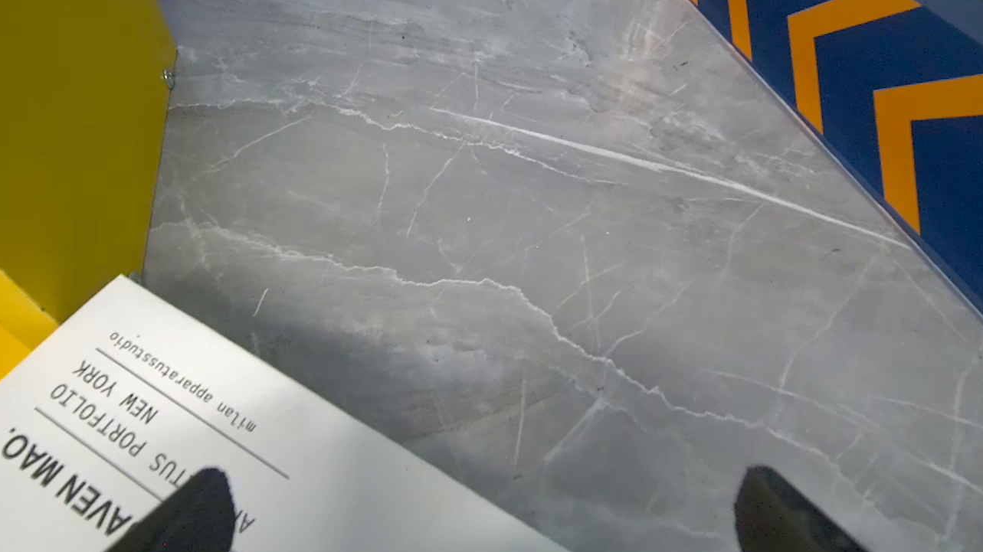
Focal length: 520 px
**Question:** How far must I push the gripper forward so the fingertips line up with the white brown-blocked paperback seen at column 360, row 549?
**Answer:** Approximately 1.6 cm.

